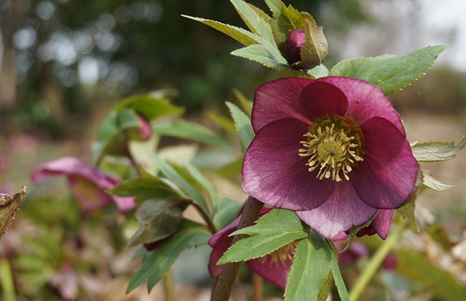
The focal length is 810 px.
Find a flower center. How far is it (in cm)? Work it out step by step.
Position in the image: (333, 147)
Edge pixels: (322, 178), (342, 117)
Apparent size = sqrt((342 - 322)**2 + (178 - 117)**2) = 64 px
True size ~ 2.5 cm
Distance = focal length * true size / apparent size = 810 * 2.5 / 64 = 31.6 cm
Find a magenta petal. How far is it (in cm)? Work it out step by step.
Position in the image: (282, 169)
Edge pixels: (260, 130), (305, 209)
Apparent size = sqrt((305 - 260)**2 + (209 - 130)**2) = 91 px
True size ~ 3.5 cm
Distance = focal length * true size / apparent size = 810 * 3.5 / 91 = 31.2 cm
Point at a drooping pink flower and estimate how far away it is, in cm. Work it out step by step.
Position in the image: (328, 151)
Edge pixels: (252, 122), (413, 185)
Apparent size = sqrt((413 - 252)**2 + (185 - 122)**2) = 173 px
True size ~ 6.6 cm
Distance = focal length * true size / apparent size = 810 * 6.6 / 173 = 30.9 cm
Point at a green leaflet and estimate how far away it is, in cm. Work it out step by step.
Position in the image: (390, 69)
Edge pixels: (330, 74), (446, 47)
Apparent size = sqrt((446 - 330)**2 + (74 - 47)**2) = 119 px
True size ~ 4.5 cm
Distance = focal length * true size / apparent size = 810 * 4.5 / 119 = 30.6 cm
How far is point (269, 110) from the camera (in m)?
0.31
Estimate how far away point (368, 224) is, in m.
0.30
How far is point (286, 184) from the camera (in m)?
0.31
